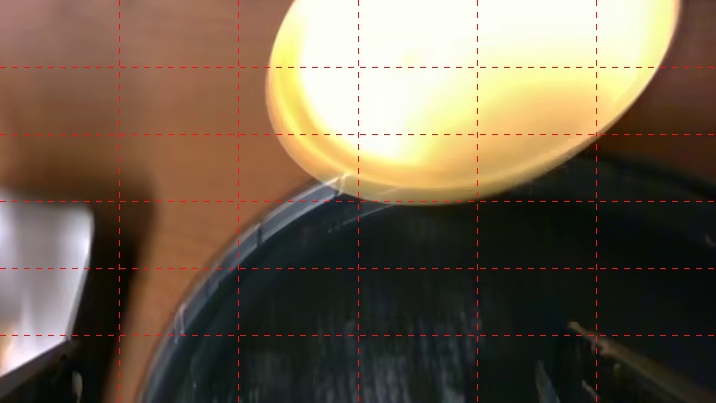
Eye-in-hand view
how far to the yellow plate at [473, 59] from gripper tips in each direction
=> 0.085 m right, 0.036 m up, 0.181 m forward
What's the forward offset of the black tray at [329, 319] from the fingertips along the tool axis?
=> about 0.125 m
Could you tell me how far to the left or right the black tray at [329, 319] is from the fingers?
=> 0.010 m right
